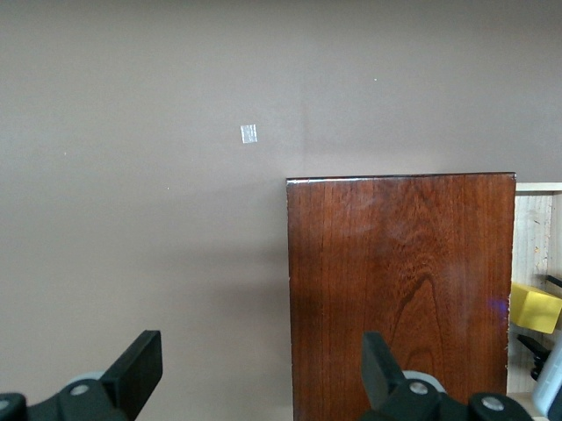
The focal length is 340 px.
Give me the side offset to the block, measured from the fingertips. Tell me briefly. For the block: 13.1 in right.
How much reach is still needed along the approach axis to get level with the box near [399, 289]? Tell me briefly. Estimated 8.7 in.
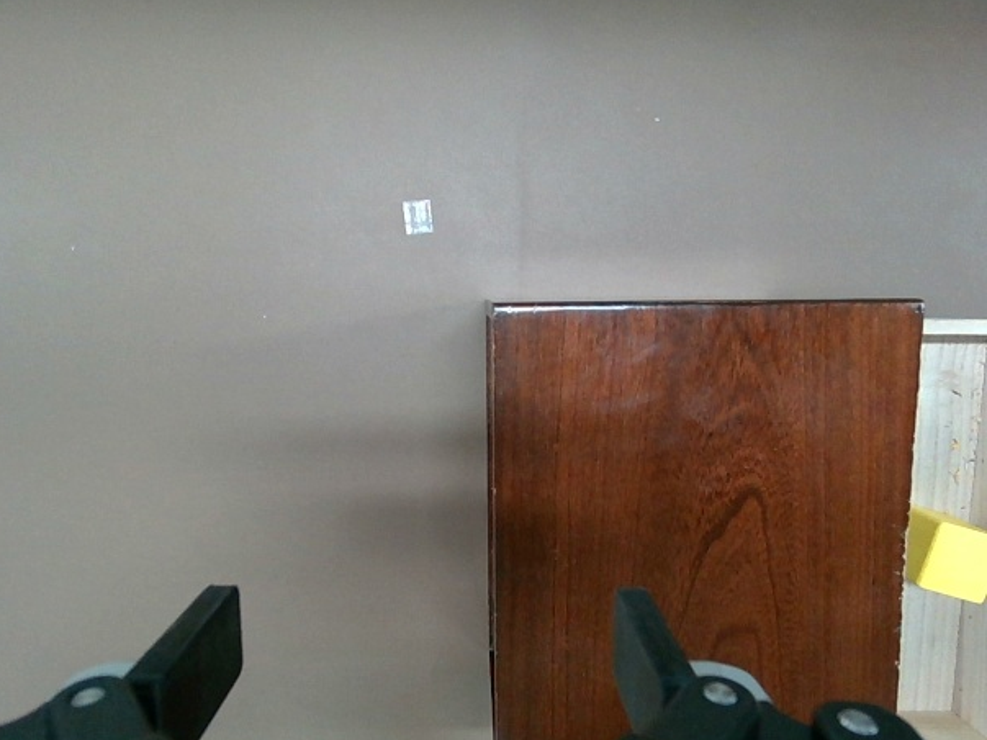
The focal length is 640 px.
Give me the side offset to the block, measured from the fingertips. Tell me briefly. For the block: 13.4 in right.
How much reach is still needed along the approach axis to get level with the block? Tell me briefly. Estimated 10.3 in.
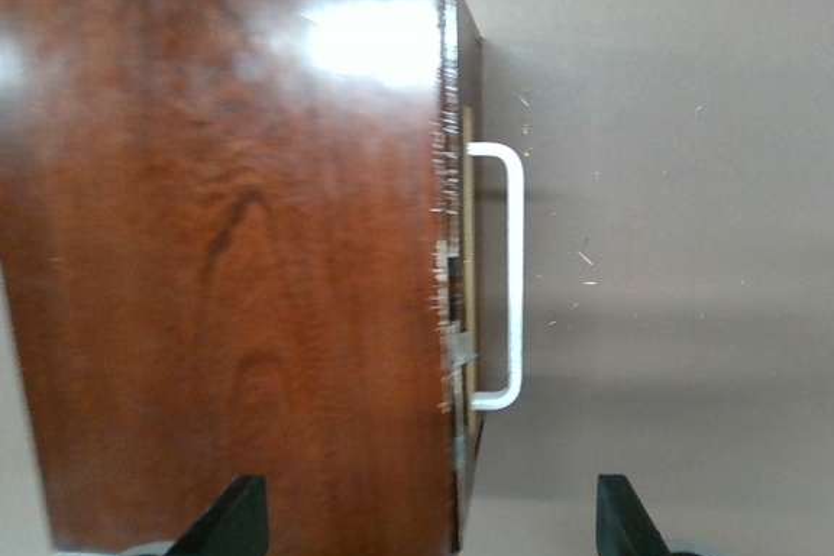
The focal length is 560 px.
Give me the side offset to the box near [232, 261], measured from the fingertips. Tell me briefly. For the box near [232, 261]: 4.6 in left.
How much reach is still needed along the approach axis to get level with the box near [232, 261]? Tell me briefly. Estimated 5.5 in.
